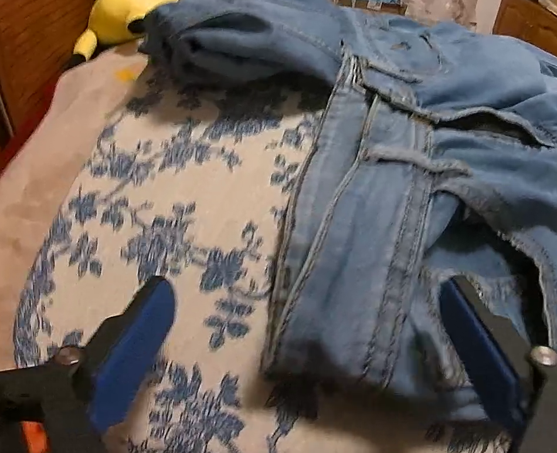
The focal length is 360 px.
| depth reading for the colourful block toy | not found |
| bed position in the image | 175,203 |
| deeper object, the surface at 325,78 vs the surface at 490,387 | the surface at 325,78 |
| true distance the surface at 509,343 to the surface at 94,287 | 15cm |
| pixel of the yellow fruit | no yellow fruit in this image |
